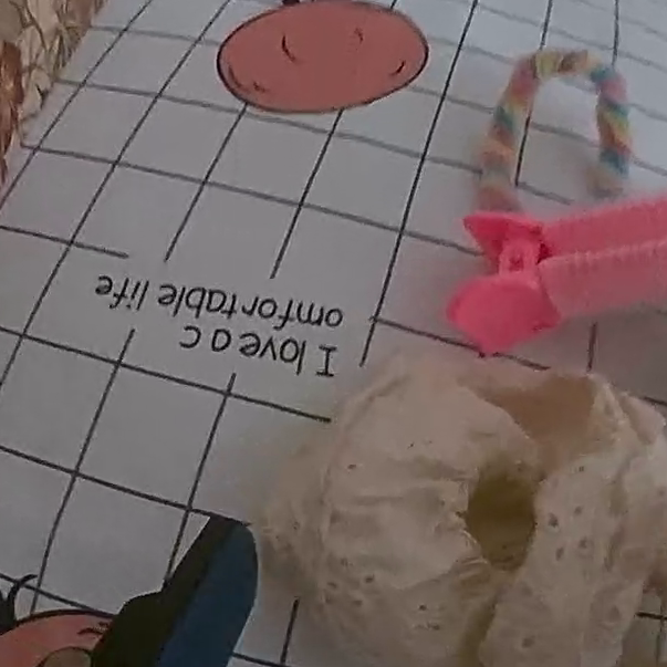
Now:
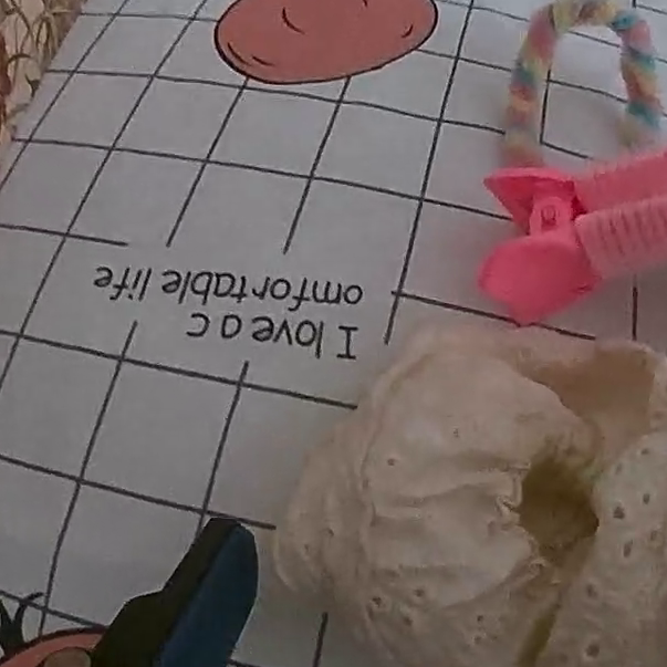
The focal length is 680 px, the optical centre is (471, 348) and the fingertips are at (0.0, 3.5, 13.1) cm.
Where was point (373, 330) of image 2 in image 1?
[350, 351]
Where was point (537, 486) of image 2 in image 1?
[489, 497]
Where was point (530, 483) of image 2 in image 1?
[479, 493]
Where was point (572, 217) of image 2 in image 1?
[538, 259]
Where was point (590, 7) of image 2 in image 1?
[571, 58]
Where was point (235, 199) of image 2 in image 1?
[229, 221]
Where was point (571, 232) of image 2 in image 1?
[536, 274]
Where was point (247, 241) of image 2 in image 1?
[238, 261]
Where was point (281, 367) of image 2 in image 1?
[265, 381]
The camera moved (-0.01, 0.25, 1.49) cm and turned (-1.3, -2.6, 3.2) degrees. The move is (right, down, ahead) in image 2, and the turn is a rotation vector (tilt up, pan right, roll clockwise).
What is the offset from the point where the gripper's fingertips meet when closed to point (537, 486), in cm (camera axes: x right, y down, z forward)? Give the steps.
Same point in image 1: (489, 497)
Lens distortion: small
Corrected for the turn = (489, 497) rotated by (1.3, 2.6, -3.2) degrees = (528, 479)
Parallax in x = 528 - 537 = -9 px, too small to triangulate
Estimated depth ≈ 11.1 cm
Right of the camera = (x - centre x) × depth / focal length = (537 - 471) × 11.1 / 680 = 1.1 cm
Down from the camera = (y - centre y) × depth / focal length = (486 - 348) × 11.1 / 680 = 2.3 cm
From the fingertips = (right, down, depth) - fingertips = (1.1, 2.3, 11.1) - (0.0, 3.5, 13.1) = (1.1, -1.2, -2.0) cm
Would the fingertips close on that exact spot? maybe
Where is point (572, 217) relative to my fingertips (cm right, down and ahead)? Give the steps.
Same point in image 1: (538, 259)
Lens distortion: too large to triangulate
Estimated depth ≈ 14.4 cm
Right of the camera = (x - centre x) × depth / focal length = (572 - 471) × 14.4 / 680 = 2.1 cm
Down from the camera = (y - centre y) × depth / focal length = (217 - 348) × 14.4 / 680 = -2.8 cm
From the fingertips = (right, down, depth) - fingertips = (2.1, -2.8, 14.4) - (0.0, 3.5, 13.1) = (2.1, -6.3, 1.3) cm
Would the fingertips close on that exact spot? no
